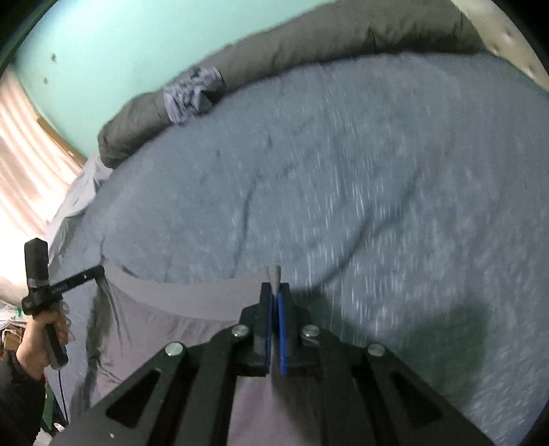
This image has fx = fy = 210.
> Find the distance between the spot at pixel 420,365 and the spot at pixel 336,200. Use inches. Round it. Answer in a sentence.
The distance of the spot at pixel 420,365 from the spot at pixel 336,200 is about 6 inches.
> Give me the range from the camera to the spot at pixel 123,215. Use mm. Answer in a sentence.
The depth of the spot at pixel 123,215 is 437 millimetres.
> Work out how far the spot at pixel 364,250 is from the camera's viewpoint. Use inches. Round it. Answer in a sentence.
The spot at pixel 364,250 appears at a camera distance of 6 inches.
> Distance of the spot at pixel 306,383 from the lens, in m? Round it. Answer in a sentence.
The z-distance from the camera to the spot at pixel 306,383 is 0.12 metres.
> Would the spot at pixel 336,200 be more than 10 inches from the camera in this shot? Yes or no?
No
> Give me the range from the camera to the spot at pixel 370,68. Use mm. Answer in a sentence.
The spot at pixel 370,68 is at a depth of 369 millimetres.
